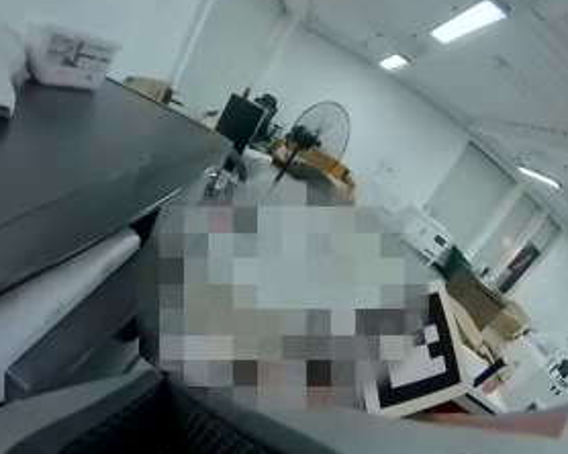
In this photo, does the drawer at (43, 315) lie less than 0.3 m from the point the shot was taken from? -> yes
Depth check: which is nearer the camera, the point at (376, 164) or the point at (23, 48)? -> the point at (23, 48)
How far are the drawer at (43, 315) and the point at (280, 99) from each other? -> around 5.91 m
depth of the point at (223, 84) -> around 3.80 m
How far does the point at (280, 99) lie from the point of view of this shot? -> around 5.56 m
